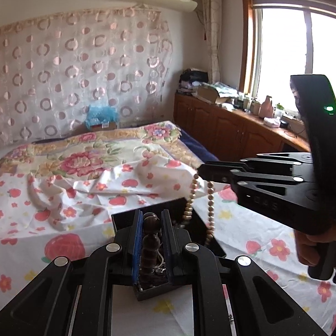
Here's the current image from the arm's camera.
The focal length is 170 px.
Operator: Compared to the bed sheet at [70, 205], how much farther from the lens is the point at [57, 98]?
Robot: around 855 millimeters
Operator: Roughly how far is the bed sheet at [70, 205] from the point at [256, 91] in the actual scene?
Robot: around 2096 millimeters
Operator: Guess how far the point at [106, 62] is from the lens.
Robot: around 1527 millimeters
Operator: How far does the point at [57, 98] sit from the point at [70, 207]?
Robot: around 1491 millimeters
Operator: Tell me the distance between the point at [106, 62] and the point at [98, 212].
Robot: around 1693 millimeters
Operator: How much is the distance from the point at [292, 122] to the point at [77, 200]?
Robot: around 1738 millimeters
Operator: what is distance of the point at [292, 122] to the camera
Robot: around 1211 millimeters
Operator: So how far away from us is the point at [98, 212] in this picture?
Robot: around 570 millimeters
